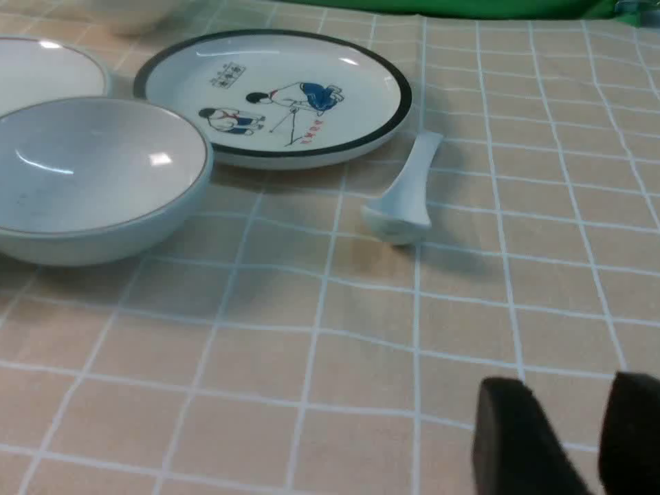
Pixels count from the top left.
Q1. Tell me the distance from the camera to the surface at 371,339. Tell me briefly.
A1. Roughly 298mm.

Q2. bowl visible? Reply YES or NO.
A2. YES.

